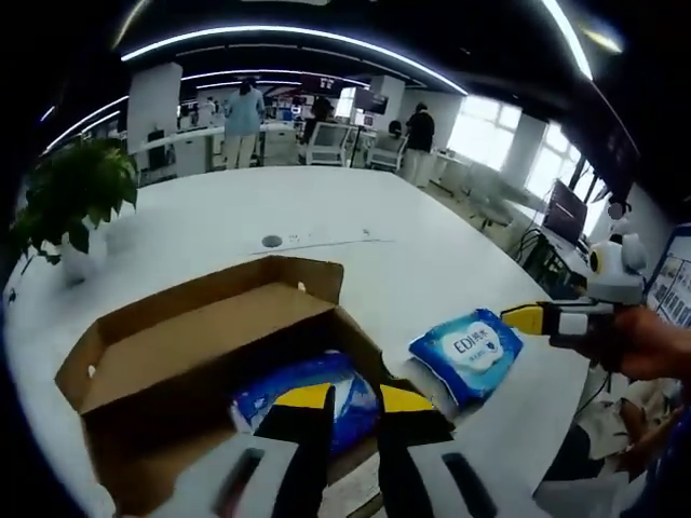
the blue soft pack at 300,377 range from camera (millimeters)	184
proximity winner the table at 356,248 vs the open brown cardboard box at 194,313	open brown cardboard box
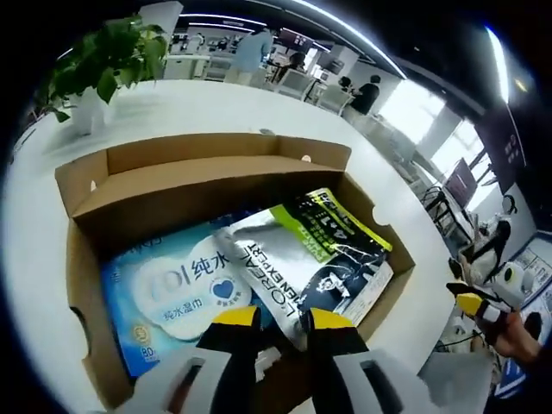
the open brown cardboard shoe box at 207,177 range from camera (millimeters)	132
proximity winner the point at 202,93 vs the point at 191,195	point at 191,195
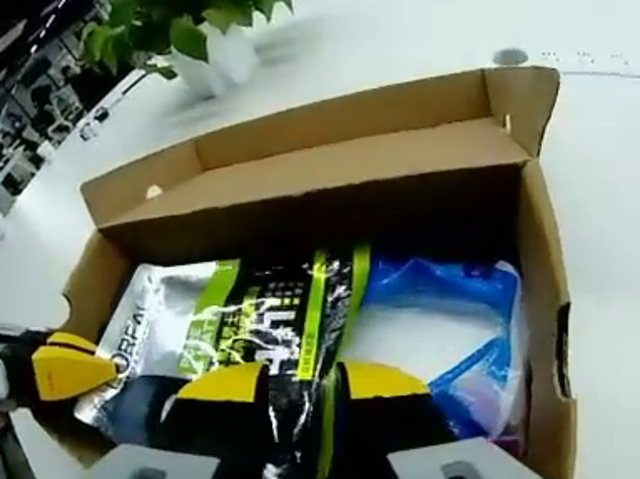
the black-and-green foil pouch at 274,316 range from camera (millimeters)	162
proximity winner the blue-and-white soft pack at 452,311 vs the point at 343,40	blue-and-white soft pack at 452,311
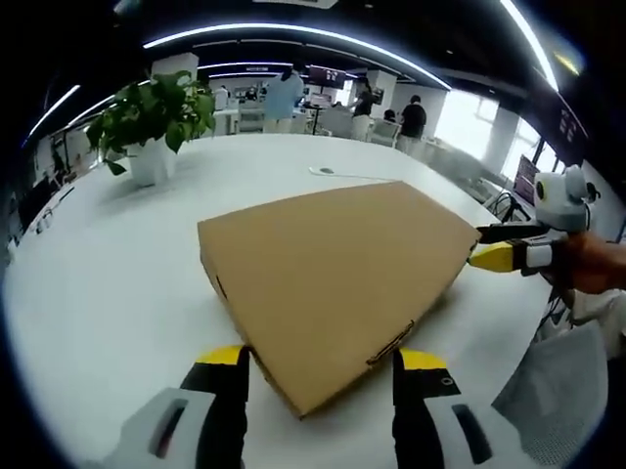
the point at 168,202 range from camera (millimeters)	318
proximity winner the flat brown cardboard shoe box at 333,279 vs the point at 323,144	flat brown cardboard shoe box at 333,279
